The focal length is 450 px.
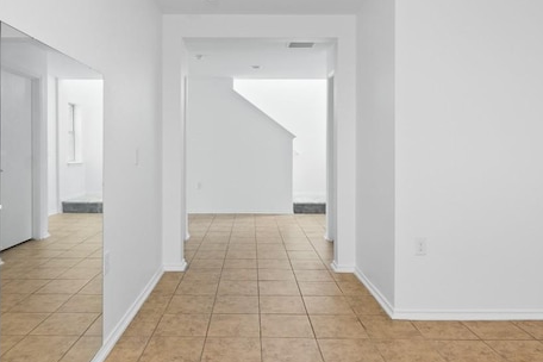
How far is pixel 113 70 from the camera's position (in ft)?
8.52

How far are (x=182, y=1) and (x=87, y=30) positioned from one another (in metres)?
1.74

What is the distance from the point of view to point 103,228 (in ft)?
7.89

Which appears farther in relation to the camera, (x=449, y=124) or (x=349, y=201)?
(x=349, y=201)

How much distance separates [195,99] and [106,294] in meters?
5.66

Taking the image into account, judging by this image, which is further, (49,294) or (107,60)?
(107,60)

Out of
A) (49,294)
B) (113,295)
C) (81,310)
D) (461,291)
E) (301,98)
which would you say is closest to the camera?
(49,294)

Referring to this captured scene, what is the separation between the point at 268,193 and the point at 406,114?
4.98 m

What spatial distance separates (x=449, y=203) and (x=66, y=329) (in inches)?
98.9

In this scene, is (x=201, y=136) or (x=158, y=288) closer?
(x=158, y=288)

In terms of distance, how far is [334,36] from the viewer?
166 inches

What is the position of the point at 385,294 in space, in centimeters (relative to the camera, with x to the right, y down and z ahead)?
(84, 84, 343)

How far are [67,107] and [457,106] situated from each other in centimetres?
250

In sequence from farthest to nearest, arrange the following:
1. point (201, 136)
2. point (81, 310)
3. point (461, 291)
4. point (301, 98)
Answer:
point (301, 98), point (201, 136), point (461, 291), point (81, 310)

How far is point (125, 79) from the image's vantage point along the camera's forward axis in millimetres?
2852

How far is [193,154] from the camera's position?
308 inches

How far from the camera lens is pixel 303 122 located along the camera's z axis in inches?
397

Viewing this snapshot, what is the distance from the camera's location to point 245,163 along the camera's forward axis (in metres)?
7.90

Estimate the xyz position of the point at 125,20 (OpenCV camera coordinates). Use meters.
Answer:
(-0.96, -1.06, 2.83)

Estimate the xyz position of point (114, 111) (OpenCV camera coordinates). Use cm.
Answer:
(-96, -43, 265)

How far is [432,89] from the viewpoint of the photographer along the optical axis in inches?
122

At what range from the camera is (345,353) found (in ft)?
8.70

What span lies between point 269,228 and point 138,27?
4.01 m
